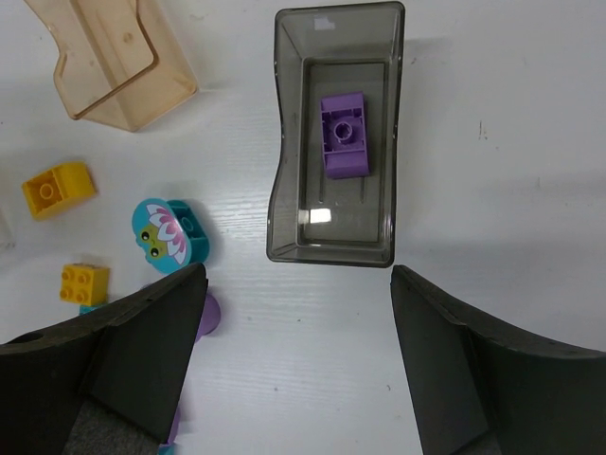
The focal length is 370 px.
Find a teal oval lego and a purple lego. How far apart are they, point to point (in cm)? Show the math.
Teal oval lego: pixel (169, 232), depth: about 28.7 cm
Purple lego: pixel (344, 120), depth: about 27.6 cm
Offset in the image plane: about 15.8 cm
Depth offset = 28.7 - 27.6 = 1.1 cm
Total distance = sqrt(offset in the image plane^2 + depth offset^2) = sqrt(15.8^2 + 1.1^2) = 15.8 cm
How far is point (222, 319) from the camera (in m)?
0.314
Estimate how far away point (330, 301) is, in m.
0.296
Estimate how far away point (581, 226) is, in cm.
26.0
